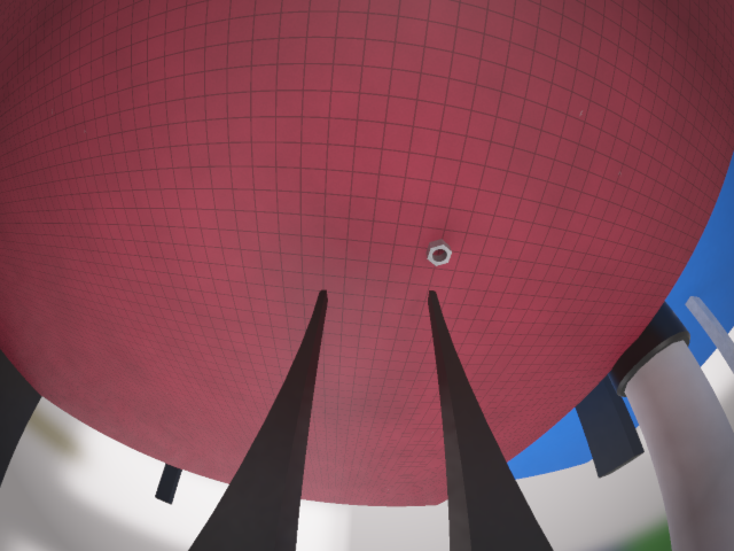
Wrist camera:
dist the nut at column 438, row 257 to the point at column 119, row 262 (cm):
18.5
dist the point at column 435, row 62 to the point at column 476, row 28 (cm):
2.1
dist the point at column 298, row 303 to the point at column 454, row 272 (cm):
7.9
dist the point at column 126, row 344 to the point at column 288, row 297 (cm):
18.0
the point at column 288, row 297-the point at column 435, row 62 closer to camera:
point at column 435, row 62
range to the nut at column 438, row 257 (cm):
12.8
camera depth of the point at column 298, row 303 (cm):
15.0
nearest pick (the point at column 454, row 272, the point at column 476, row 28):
point at column 476, row 28
